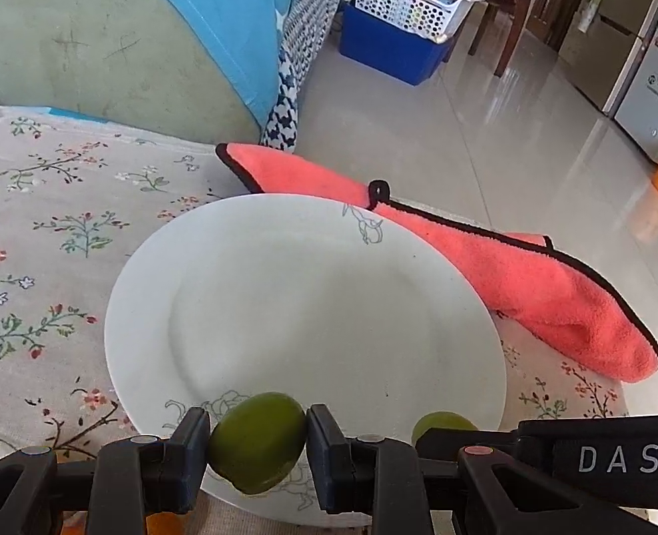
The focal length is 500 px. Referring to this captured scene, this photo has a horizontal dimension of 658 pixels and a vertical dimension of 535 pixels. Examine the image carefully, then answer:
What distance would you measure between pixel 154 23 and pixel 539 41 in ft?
14.858

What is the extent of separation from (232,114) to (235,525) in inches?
12.15

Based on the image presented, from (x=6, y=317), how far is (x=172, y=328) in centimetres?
8.7

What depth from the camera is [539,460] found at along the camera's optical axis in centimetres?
10.9

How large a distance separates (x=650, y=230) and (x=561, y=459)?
5.827 feet

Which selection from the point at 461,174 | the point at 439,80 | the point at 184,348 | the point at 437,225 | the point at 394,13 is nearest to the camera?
the point at 184,348

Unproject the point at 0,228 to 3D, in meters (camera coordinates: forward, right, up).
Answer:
(0.250, -0.195, 0.026)

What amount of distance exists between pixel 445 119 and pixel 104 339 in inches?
58.70

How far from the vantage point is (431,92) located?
1691mm

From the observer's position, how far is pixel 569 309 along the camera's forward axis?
30.6 cm

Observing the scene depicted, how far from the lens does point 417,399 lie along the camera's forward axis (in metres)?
0.237

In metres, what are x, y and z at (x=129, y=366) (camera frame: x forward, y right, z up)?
(0.200, -0.086, -0.043)

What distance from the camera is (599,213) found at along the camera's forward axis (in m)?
1.415

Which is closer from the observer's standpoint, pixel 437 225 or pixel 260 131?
pixel 437 225

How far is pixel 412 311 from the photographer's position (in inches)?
11.01

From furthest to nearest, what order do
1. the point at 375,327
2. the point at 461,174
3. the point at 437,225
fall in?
the point at 461,174 → the point at 437,225 → the point at 375,327

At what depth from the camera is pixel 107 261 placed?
10.25 inches

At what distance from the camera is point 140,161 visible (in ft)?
1.134

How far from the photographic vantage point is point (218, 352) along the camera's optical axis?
0.749ft

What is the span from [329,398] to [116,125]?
0.931 ft

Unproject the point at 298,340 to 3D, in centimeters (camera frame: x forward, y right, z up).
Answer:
(24.8, -1.5, -3.6)

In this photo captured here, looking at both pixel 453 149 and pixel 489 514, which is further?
pixel 453 149

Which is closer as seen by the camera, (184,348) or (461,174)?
(184,348)
